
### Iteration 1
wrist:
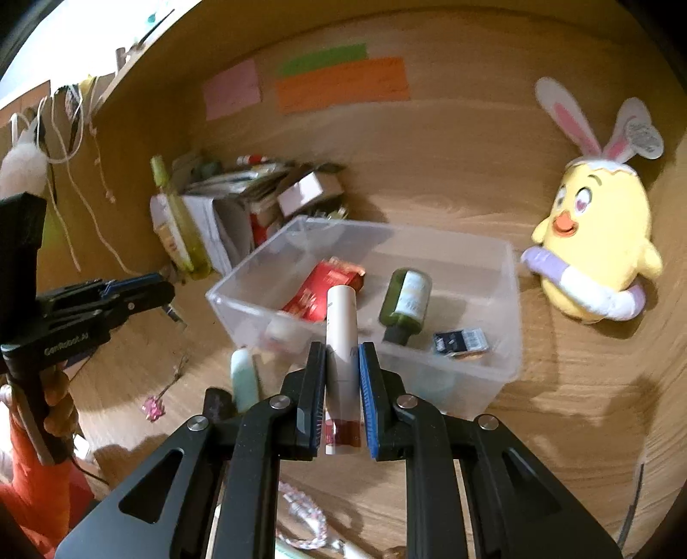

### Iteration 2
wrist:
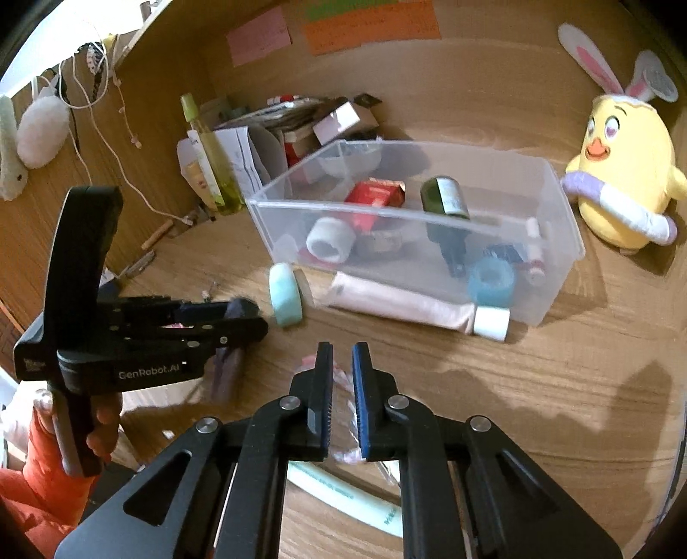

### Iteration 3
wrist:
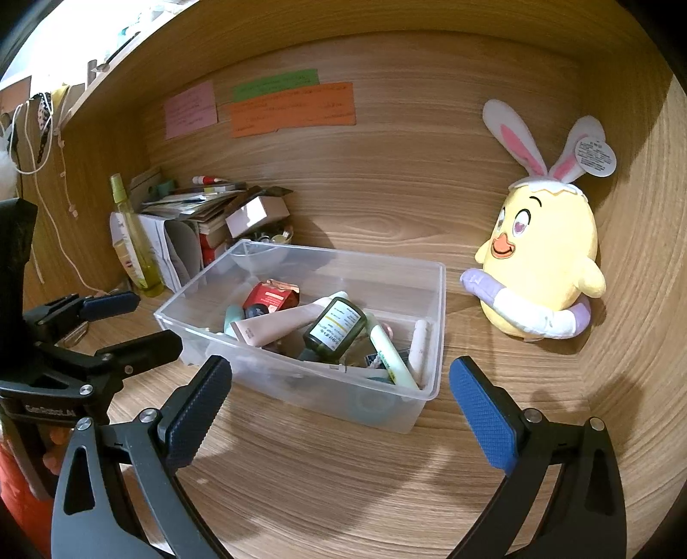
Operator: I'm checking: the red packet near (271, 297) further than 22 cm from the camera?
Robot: yes
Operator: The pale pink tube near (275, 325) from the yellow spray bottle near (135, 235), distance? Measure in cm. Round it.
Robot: 30 cm
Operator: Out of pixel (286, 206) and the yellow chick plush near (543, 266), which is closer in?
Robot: the yellow chick plush near (543, 266)
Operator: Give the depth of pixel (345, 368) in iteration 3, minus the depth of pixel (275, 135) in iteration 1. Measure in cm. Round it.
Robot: -17 cm
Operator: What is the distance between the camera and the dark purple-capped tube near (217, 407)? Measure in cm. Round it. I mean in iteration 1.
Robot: 19 cm
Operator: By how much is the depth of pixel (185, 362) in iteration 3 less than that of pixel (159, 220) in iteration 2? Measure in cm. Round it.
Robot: 16 cm
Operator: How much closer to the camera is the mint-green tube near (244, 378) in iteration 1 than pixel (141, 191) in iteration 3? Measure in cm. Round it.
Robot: 16 cm
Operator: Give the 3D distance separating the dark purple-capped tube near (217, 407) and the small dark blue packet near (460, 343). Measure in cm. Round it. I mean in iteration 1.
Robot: 22 cm
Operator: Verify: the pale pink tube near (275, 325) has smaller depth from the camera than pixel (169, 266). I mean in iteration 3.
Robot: yes
